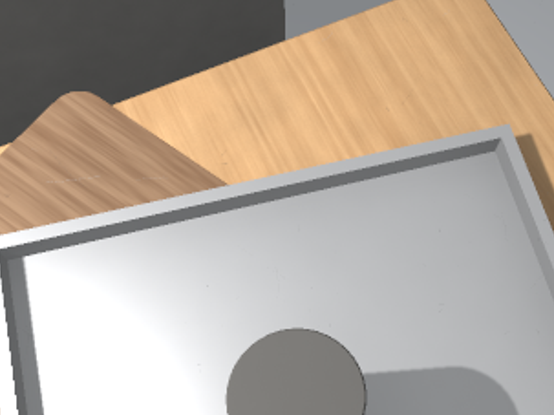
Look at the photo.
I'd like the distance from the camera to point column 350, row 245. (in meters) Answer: 0.353 meters
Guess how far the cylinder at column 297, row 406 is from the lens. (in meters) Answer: 0.245 meters
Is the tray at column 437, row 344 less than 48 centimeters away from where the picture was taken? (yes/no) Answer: yes
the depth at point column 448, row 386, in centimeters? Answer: 32.4 centimeters
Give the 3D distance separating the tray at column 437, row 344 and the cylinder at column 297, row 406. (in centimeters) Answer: 10.9 centimeters
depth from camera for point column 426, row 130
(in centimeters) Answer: 38.2 centimeters
